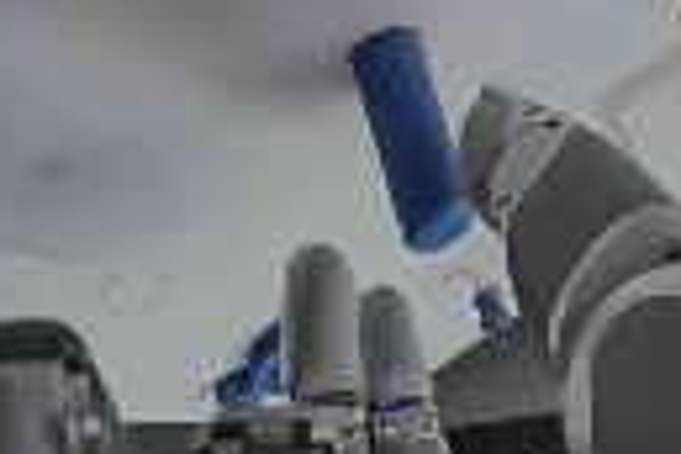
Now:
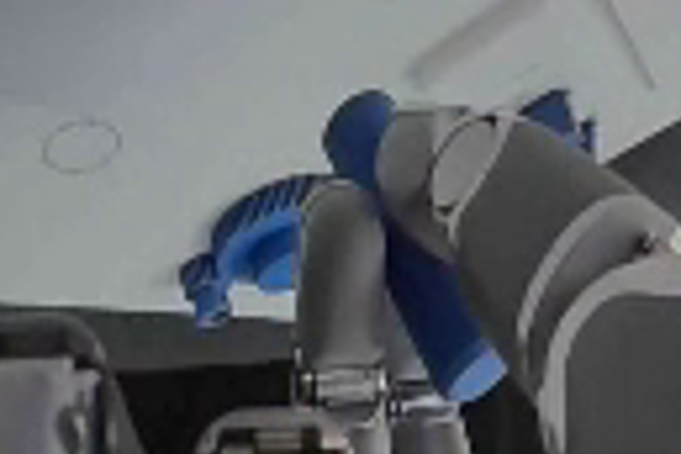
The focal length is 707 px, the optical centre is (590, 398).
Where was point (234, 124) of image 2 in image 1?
[277, 261]
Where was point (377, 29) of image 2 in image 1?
hidden
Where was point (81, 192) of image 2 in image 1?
[131, 328]
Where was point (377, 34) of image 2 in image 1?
hidden
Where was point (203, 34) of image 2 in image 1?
[255, 191]
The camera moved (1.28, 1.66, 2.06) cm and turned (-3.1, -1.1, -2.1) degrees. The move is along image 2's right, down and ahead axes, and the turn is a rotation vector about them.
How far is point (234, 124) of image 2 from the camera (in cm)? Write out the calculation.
In image 1: (277, 261)
Lens distortion: too large to triangulate
Depth by eye ~ 19.8 cm
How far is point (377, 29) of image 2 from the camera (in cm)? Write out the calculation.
In image 1: hidden, so can't triangulate
Depth by eye ~ 19.4 cm
